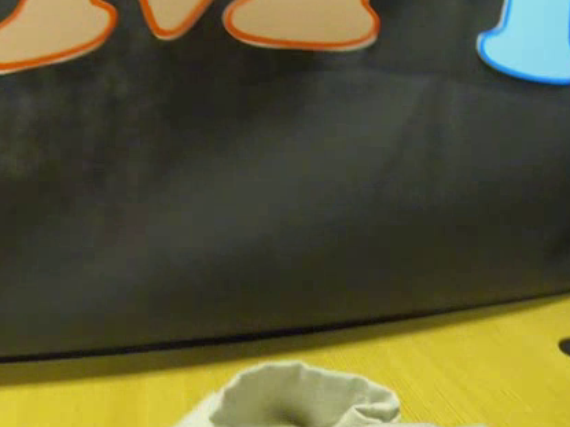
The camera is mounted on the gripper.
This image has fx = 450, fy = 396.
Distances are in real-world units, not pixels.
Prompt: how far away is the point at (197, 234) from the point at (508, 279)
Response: Just about 13.2 inches.

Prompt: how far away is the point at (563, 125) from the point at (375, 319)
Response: Just about 12.3 inches.

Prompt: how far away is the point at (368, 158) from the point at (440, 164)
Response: Just about 2.7 inches.

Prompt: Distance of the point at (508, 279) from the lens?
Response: It's roughly 17.2 inches from the lens.

